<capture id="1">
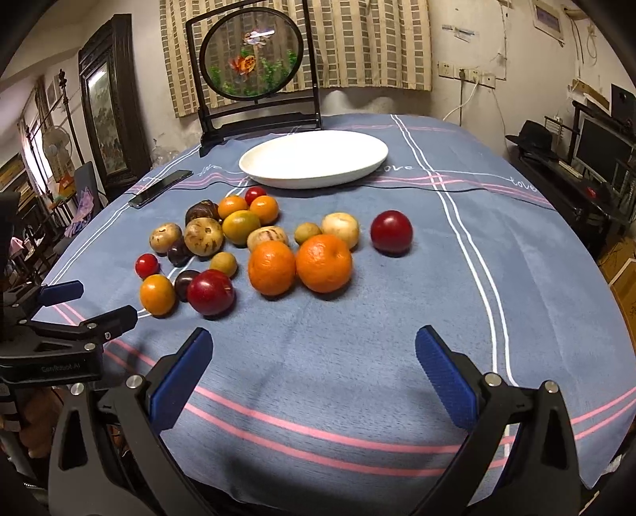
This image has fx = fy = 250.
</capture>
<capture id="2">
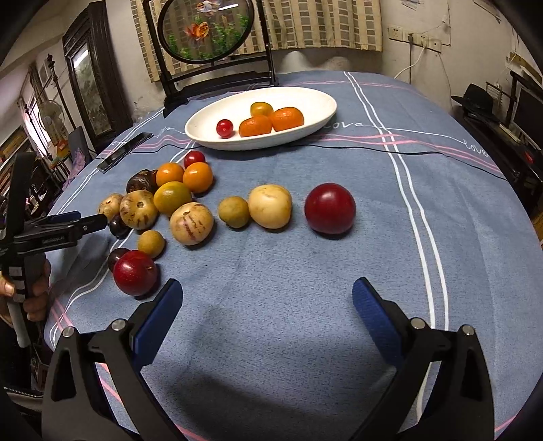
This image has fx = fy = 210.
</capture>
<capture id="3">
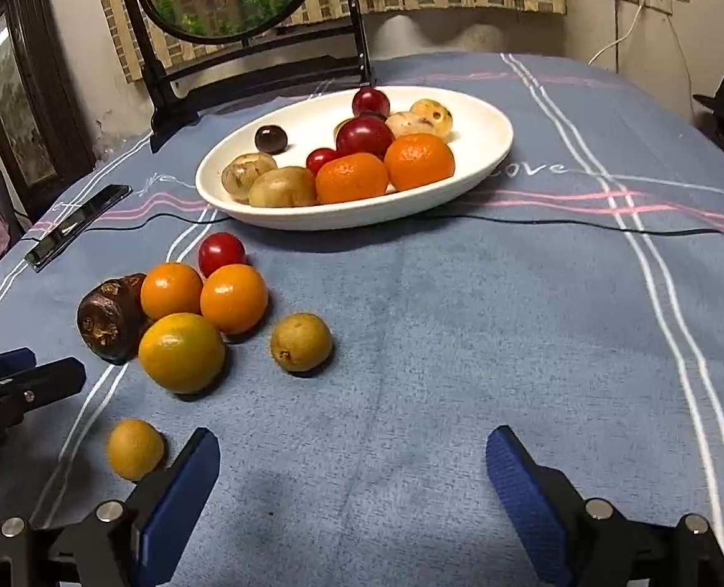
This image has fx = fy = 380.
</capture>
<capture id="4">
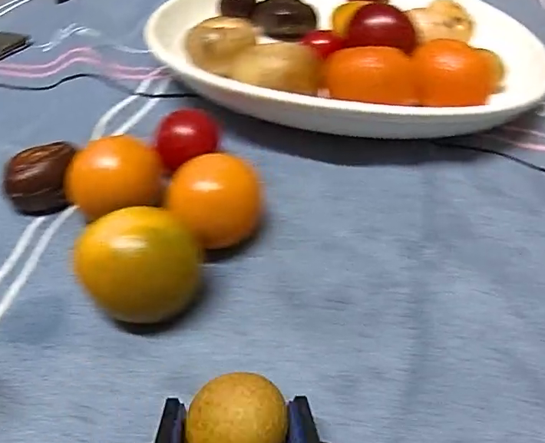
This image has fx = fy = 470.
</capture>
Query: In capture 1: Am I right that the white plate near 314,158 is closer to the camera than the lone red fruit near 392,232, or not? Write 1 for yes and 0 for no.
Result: 0
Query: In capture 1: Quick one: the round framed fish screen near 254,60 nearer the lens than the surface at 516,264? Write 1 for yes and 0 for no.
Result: 0
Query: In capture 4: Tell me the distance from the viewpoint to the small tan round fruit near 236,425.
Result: approximately 9.9 cm
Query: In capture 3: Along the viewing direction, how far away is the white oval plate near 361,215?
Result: approximately 20.8 cm
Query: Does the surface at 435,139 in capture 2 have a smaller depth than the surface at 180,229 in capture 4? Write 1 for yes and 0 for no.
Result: 0
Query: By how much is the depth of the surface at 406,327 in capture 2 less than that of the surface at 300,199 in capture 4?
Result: 13.5 cm
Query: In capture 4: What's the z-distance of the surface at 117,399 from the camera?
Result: approximately 13.1 cm
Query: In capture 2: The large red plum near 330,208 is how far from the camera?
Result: approximately 14.3 cm
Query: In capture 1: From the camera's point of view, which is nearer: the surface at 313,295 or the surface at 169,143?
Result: the surface at 313,295
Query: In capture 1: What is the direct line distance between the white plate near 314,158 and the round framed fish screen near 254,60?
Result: approximately 38.8 cm
